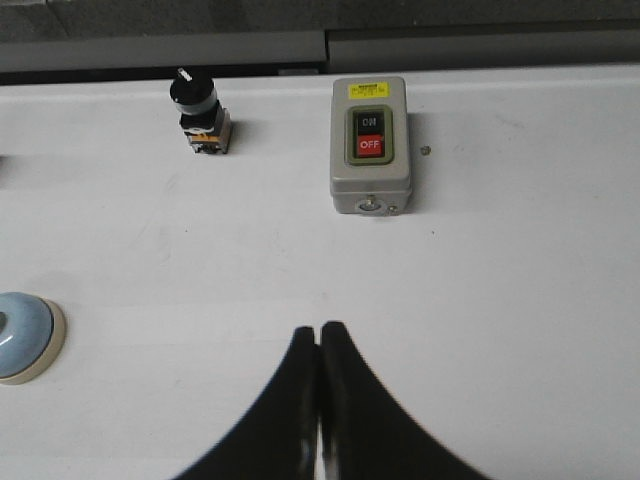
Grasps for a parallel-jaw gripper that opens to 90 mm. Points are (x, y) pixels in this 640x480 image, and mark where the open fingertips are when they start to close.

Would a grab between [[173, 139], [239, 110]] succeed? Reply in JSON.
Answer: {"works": false, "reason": "slips"}

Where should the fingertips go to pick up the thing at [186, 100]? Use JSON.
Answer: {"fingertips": [[165, 118], [231, 93]]}

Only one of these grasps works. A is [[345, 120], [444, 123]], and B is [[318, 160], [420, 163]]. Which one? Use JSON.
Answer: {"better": "B", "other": "finger_hits_object"}

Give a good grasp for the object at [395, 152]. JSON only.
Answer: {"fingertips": [[319, 151], [420, 149]]}

